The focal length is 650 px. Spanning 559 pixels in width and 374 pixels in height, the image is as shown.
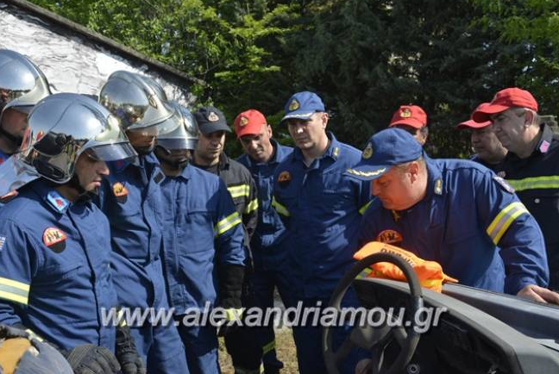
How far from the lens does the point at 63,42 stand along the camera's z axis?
1174cm

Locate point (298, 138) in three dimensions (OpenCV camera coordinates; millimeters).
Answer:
(133, -350, 4695)

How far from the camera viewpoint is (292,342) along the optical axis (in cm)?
695

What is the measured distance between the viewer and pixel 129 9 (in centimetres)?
1666

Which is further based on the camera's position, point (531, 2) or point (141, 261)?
point (531, 2)

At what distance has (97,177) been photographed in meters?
3.00

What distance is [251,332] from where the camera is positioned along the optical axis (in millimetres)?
5288

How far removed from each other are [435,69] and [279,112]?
3628 mm

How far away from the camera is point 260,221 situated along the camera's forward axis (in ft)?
18.1

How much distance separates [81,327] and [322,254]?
191 centimetres

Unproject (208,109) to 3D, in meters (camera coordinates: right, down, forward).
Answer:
(-0.60, -0.66, 5.52)

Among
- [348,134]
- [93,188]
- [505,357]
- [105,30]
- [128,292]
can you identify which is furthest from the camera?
[105,30]

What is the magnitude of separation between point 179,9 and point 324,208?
12.2 meters

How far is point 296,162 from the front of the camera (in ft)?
15.7

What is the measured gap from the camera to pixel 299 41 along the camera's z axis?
43.9 feet

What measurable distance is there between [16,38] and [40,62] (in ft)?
1.81

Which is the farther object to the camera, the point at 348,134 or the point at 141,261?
the point at 348,134

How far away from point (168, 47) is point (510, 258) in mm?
13735

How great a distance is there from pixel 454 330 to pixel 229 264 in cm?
235

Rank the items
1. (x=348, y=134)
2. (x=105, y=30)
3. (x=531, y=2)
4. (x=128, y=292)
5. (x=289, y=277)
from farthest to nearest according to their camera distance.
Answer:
(x=105, y=30) → (x=348, y=134) → (x=531, y=2) → (x=289, y=277) → (x=128, y=292)

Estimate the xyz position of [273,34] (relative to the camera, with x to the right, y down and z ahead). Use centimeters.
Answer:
(-12, -339, 1446)

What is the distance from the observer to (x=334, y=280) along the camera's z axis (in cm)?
442

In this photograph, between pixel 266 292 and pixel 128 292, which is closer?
pixel 128 292
